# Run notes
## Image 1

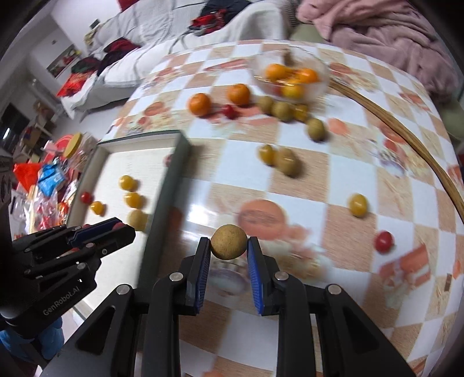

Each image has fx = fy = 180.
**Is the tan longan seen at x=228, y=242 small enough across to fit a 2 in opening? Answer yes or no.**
yes

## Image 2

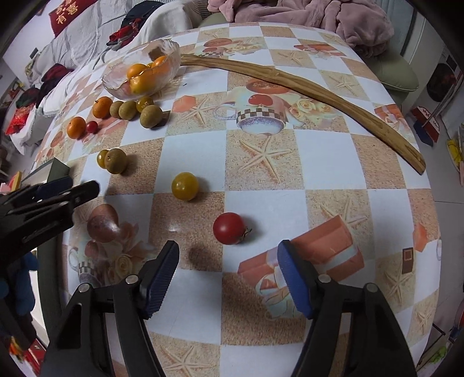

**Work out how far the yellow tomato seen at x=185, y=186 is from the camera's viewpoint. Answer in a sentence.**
The camera sees the yellow tomato seen at x=185, y=186 at a depth of 5.2 in.

